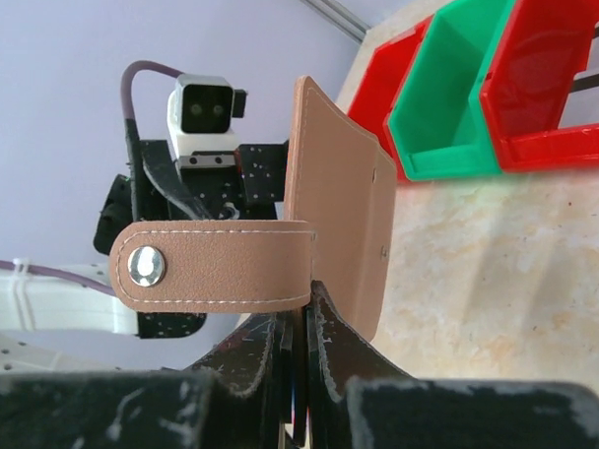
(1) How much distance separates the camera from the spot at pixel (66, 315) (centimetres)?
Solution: I'd estimate 39.2 centimetres.
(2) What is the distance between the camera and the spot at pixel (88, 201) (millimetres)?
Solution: The camera is 734 millimetres from the spot at pixel (88, 201).
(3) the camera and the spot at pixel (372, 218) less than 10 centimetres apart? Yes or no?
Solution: No.
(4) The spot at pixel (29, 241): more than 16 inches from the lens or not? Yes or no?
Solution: Yes.
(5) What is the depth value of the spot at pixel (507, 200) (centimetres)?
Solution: Its depth is about 36.2 centimetres.
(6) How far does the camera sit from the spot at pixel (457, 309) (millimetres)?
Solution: Roughly 358 millimetres from the viewpoint.
